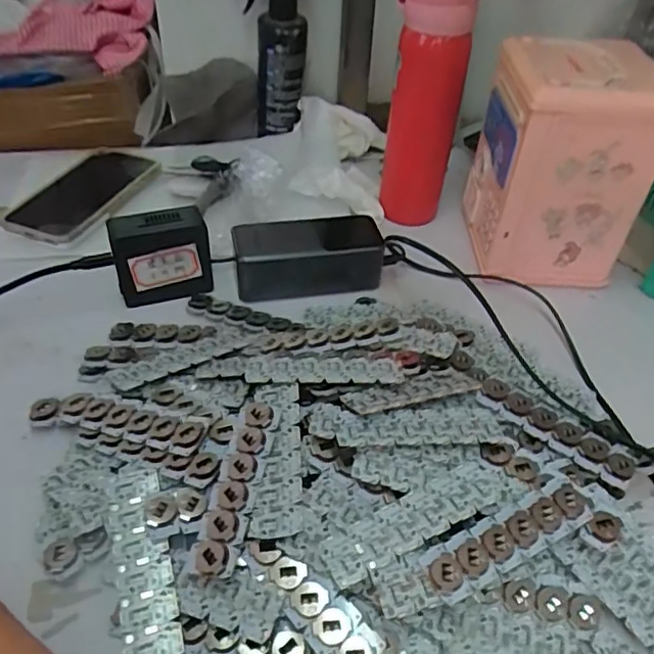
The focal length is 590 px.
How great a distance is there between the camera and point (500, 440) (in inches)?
15.11

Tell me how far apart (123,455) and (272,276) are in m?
0.201

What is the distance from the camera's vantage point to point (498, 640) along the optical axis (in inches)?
12.89

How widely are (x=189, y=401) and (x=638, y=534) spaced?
29.9 centimetres

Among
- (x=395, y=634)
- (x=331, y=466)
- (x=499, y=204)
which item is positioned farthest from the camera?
(x=499, y=204)

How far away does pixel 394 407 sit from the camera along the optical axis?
38.9cm

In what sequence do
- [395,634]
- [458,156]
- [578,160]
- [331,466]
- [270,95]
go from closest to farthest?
[395,634] → [331,466] → [578,160] → [270,95] → [458,156]

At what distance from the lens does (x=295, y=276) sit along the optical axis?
0.520m

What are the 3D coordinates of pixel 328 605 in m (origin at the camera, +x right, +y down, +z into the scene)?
(0.001, 0.150, 0.319)

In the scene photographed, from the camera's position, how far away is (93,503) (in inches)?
14.02

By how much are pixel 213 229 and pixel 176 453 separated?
250mm

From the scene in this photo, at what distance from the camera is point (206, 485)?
0.361 metres

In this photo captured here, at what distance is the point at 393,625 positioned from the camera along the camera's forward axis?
321mm

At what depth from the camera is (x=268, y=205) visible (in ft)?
1.748

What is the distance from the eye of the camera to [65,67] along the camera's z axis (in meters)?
0.699

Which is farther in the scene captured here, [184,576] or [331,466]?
[331,466]

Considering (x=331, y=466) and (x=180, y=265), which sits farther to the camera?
(x=180, y=265)

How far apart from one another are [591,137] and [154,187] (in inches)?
16.60

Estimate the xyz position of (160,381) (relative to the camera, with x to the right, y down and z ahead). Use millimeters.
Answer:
(-119, 39, 423)

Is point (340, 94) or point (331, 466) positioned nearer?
point (331, 466)

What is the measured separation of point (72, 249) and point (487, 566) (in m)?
0.446

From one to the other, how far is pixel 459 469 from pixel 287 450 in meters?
0.106

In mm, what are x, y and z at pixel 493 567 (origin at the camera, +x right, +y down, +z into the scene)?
(91, 132, 326)
